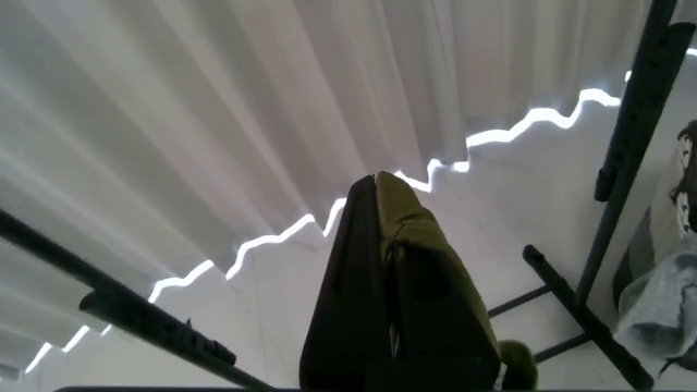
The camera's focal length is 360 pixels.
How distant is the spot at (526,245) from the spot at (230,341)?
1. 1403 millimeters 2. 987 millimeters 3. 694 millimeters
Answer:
2
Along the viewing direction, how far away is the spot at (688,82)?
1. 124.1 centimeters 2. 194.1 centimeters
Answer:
1
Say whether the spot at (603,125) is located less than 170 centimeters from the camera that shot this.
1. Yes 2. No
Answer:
1
